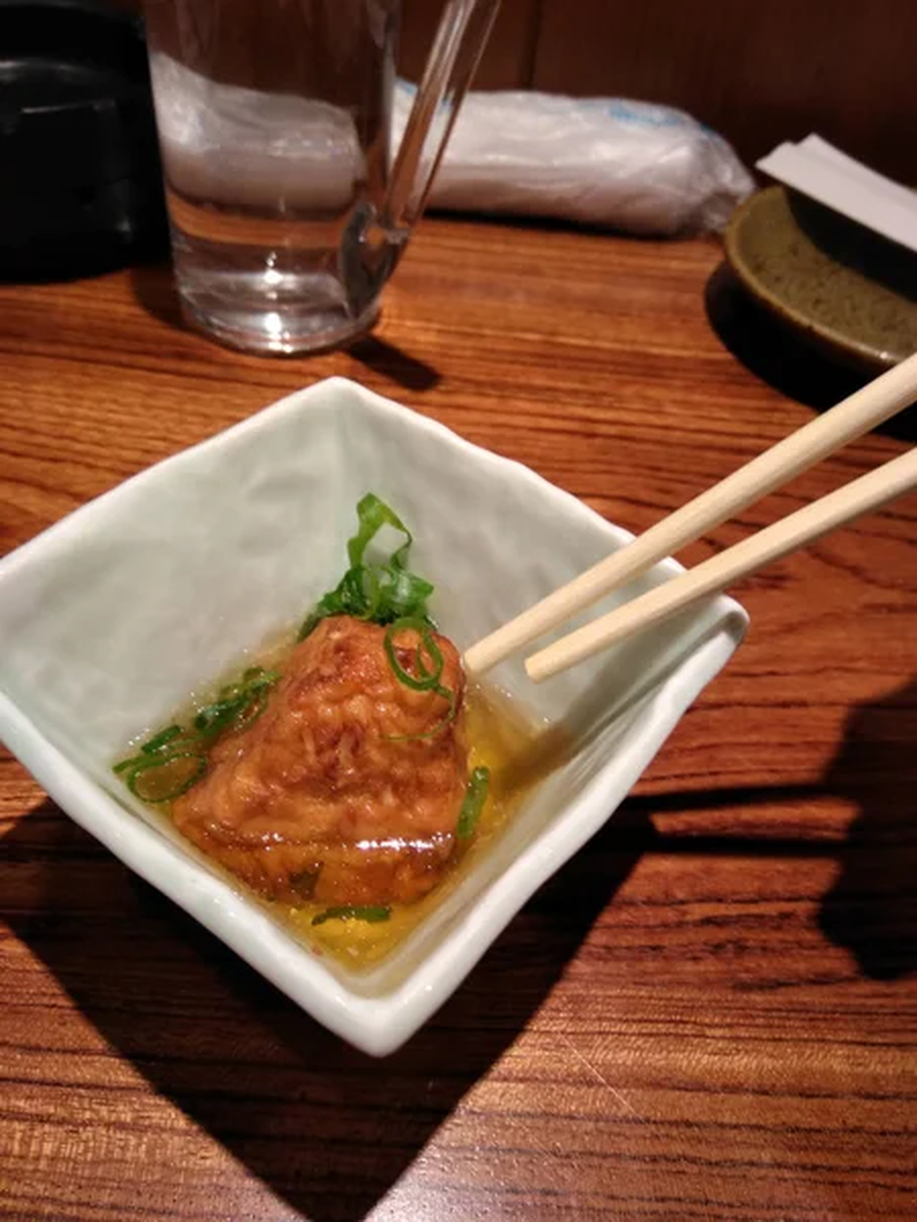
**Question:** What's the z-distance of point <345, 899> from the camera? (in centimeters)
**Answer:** Point <345, 899> sits about 32.4 cm away.

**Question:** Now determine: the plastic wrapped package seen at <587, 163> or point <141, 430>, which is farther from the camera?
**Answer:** The plastic wrapped package seen at <587, 163> lies farther out.

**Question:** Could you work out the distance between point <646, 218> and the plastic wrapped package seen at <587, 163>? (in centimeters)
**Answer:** Estimated: 3.2 cm.

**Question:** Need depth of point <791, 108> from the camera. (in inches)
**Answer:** Roughly 23.3 in from the viewpoint.

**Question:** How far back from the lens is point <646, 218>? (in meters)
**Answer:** Its depth is about 0.557 m.

